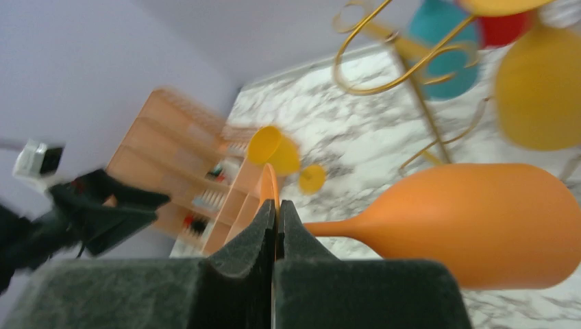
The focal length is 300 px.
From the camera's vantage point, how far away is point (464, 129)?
1.666 ft

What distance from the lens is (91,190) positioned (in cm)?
42.8

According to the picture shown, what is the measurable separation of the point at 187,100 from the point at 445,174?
28.87 inches

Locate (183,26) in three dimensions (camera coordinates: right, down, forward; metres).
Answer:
(-0.332, -0.428, 0.901)

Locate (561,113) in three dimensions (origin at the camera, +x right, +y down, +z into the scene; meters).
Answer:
(0.219, -0.043, 0.238)

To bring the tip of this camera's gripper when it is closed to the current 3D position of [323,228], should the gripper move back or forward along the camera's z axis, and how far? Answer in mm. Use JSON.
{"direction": "forward", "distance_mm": 22}

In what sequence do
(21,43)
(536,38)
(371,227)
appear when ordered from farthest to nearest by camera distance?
(21,43) → (536,38) → (371,227)

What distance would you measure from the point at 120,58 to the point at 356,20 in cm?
65.2

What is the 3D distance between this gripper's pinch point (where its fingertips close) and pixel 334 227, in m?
0.040

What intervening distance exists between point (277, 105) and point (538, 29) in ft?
2.356

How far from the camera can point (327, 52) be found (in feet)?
2.746

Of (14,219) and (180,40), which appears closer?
(14,219)

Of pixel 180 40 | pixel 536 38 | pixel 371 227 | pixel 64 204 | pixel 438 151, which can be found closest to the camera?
pixel 371 227

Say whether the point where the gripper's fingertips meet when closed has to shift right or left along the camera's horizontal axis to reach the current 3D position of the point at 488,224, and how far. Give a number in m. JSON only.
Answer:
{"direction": "right", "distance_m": 0.107}

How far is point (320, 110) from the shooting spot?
761 millimetres

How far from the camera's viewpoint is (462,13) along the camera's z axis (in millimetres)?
282

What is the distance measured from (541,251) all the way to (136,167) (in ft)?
2.679

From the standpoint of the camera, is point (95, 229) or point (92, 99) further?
point (92, 99)

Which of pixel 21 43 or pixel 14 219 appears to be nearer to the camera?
pixel 14 219

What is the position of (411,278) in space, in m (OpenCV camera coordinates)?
(0.013, 0.012, 0.032)

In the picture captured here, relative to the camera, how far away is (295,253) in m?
0.080

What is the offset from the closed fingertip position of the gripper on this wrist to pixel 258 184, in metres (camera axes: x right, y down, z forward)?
(-0.077, 0.026, 0.586)

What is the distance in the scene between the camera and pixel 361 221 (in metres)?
0.171

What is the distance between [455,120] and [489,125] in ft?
0.177

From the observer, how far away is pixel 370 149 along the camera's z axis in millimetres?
610

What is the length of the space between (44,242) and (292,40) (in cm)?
71.8

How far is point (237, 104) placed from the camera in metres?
1.049
